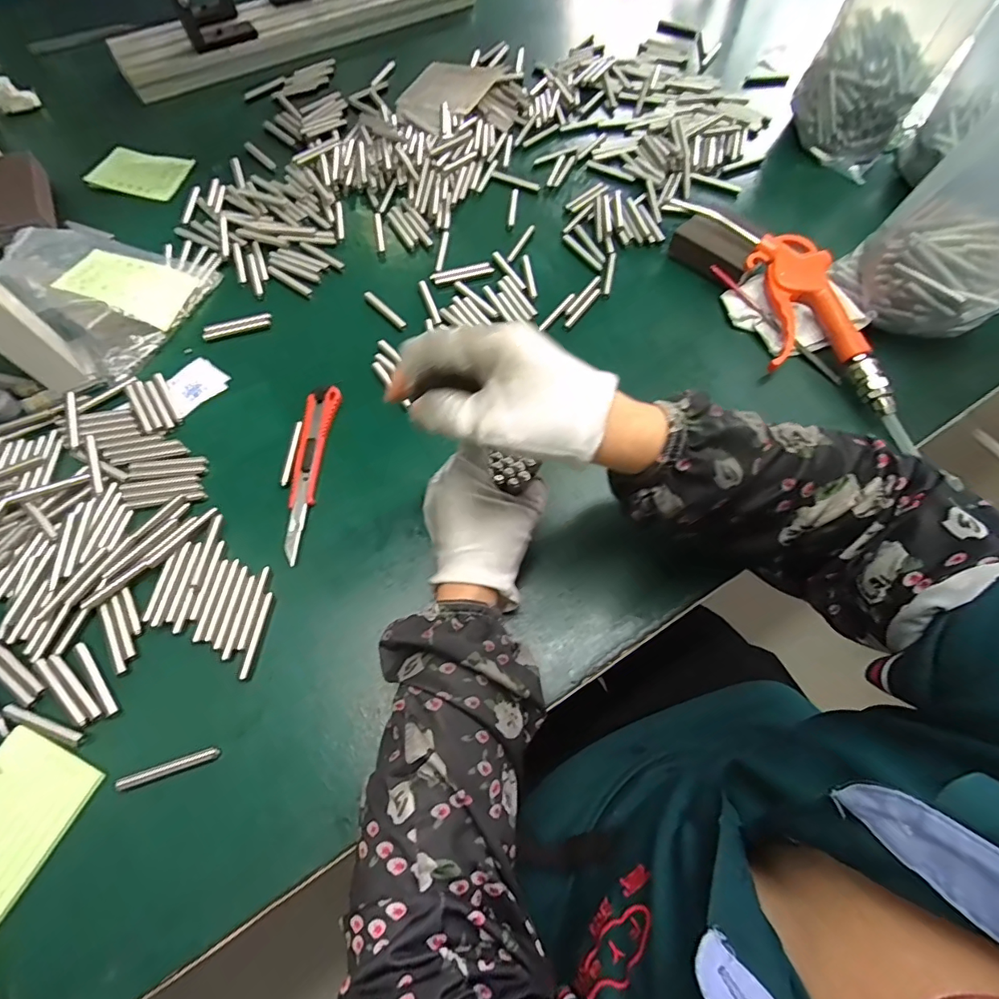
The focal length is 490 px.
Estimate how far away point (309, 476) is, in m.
0.386
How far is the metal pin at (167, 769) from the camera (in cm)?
30.4
